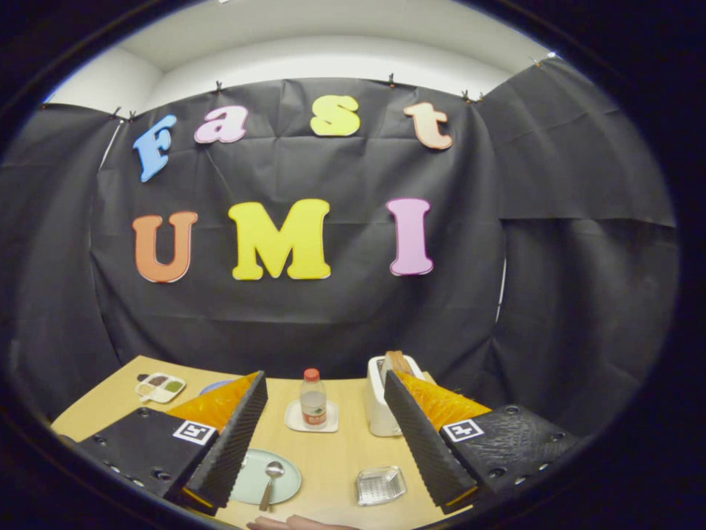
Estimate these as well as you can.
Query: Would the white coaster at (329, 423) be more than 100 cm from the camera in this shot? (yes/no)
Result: no
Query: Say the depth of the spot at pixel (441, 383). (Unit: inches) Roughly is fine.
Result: ~32 in
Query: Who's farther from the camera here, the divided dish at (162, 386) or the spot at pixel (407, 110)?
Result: the spot at pixel (407, 110)
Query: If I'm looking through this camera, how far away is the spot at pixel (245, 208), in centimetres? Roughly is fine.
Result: ~73 cm
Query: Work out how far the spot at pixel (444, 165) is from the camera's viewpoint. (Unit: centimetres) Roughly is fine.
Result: ~80 cm
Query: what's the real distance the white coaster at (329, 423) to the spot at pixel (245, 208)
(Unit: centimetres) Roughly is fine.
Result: ~80 cm
